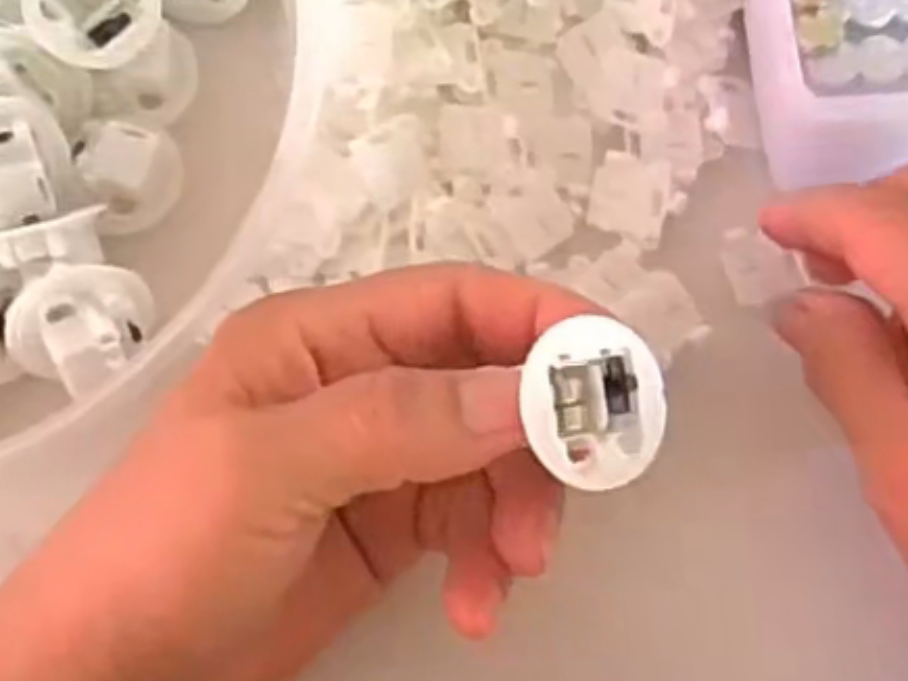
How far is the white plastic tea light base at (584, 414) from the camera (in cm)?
23.8
